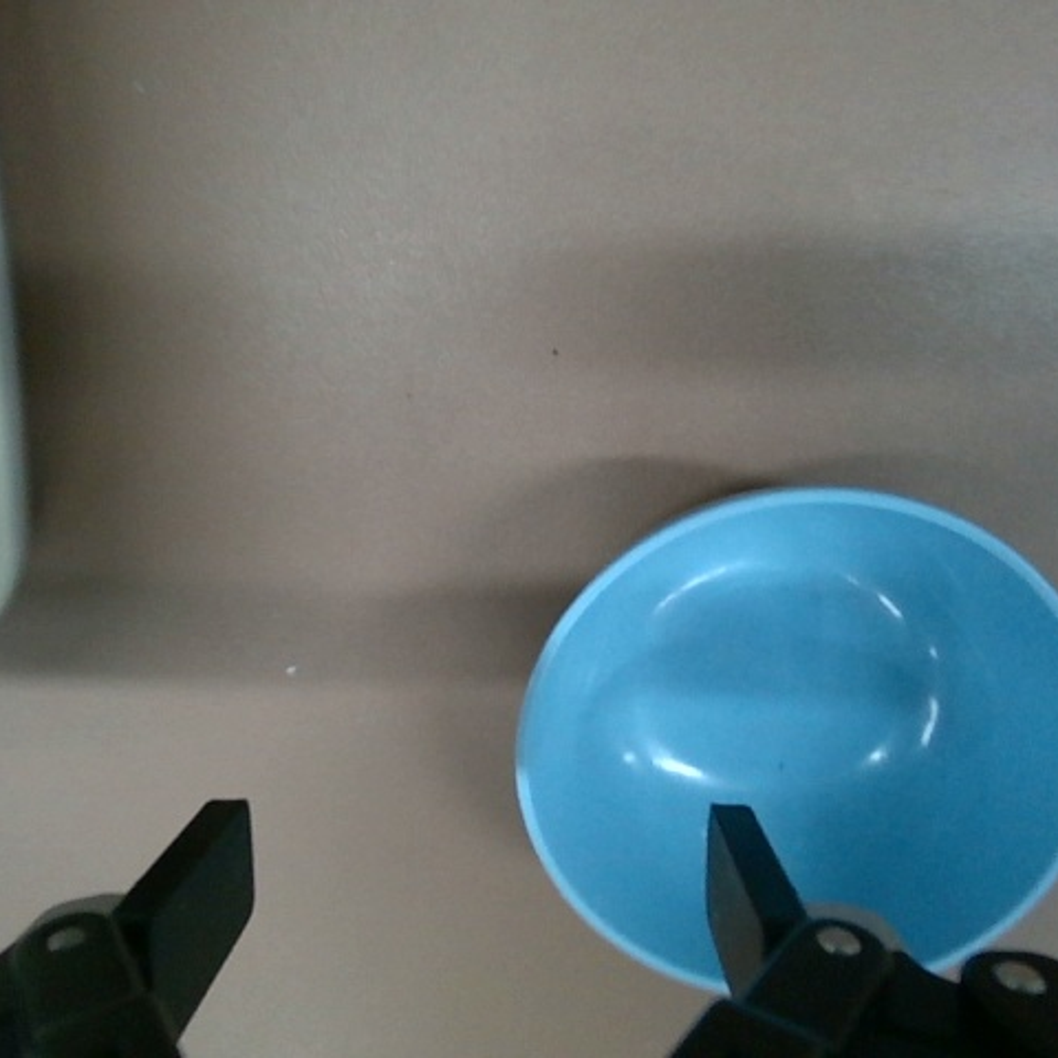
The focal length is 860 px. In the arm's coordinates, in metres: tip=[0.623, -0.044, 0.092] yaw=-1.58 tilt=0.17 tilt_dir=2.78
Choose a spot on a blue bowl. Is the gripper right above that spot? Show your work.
Blue bowl: pixel (840, 662)
Spot straight below the gripper: (516, 666)
Gap right in the picture ≈ 0.092 m
Gap up in the picture ≈ 0.006 m
Picture right, in the arm's axes = (cos(yaw), sin(yaw)) = (cos(-1.58), sin(-1.58)) = (-0.009, -1.000)
Picture up, in the arm's axes = (-sin(yaw), cos(yaw)) = (1.000, -0.009)
Move = gap right × picture right + gap up × picture up = 0.092 × (-0.009, -1.000) + 0.006 × (1.000, -0.009) = (0.005, -0.092) m
New position = tip + move = (0.623, -0.044) + (0.005, -0.092) = (0.628, -0.136) m
Length of the move = √(0.005² + (-0.092)²) = 0.092 m
Lined up (within 0.02 m)? 0.092 ≥ 0.02, so no
